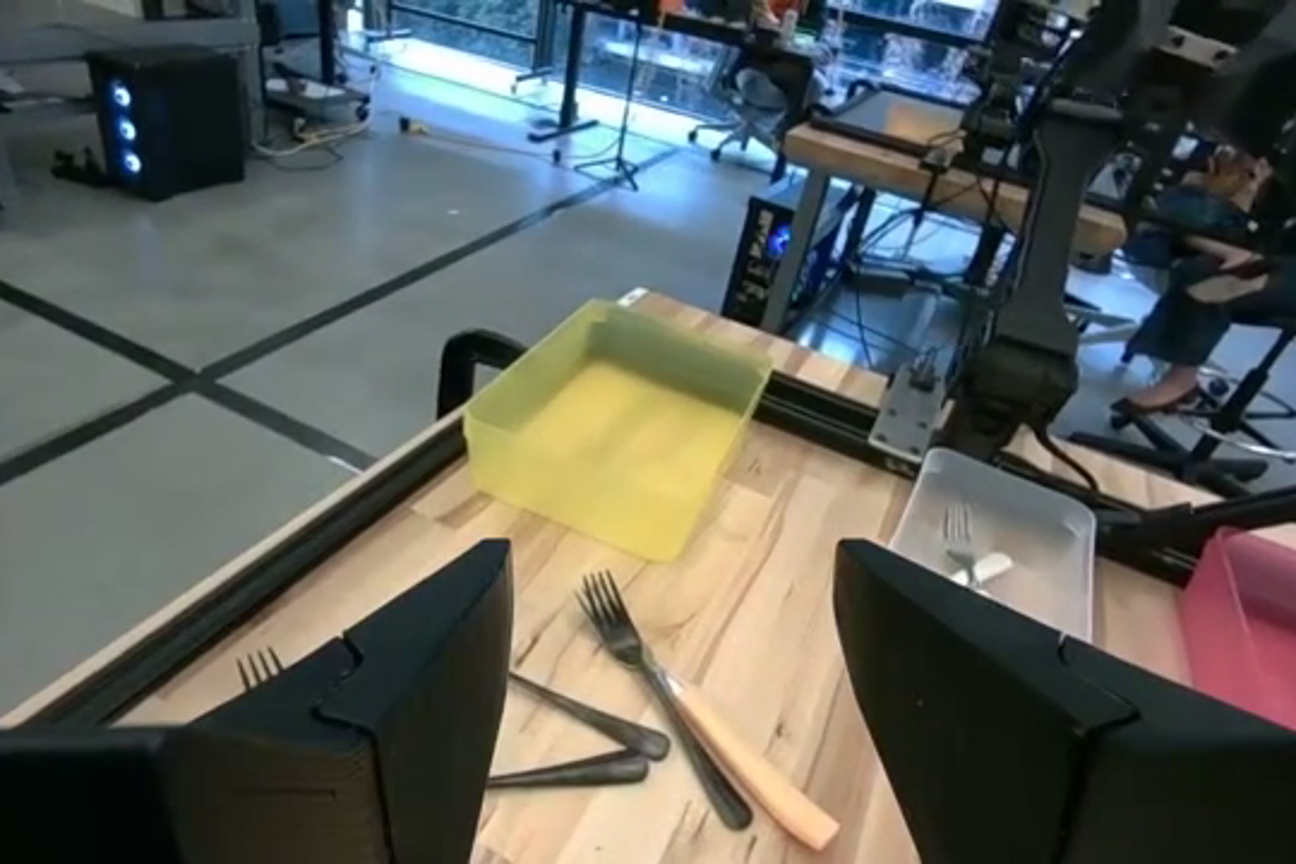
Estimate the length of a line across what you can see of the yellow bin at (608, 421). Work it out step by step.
Actual size ≈ 20.4 cm
Edges: (504, 374), (726, 466)
Apparent size = √((726 − 504)² + (466 − 374)²) = 240 px
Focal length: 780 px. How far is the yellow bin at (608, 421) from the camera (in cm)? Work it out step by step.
Distance = focal length × actual size ÷ apparent size = 780 × 20.4 ÷ 240 = 66.3 cm
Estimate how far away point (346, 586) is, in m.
0.49
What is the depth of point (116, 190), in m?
2.94
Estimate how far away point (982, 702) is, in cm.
7.2
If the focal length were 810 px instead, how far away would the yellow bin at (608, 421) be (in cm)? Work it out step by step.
Distance = focal length × actual size ÷ apparent size = 810 × 20.4 ÷ 240 = 68.8 cm
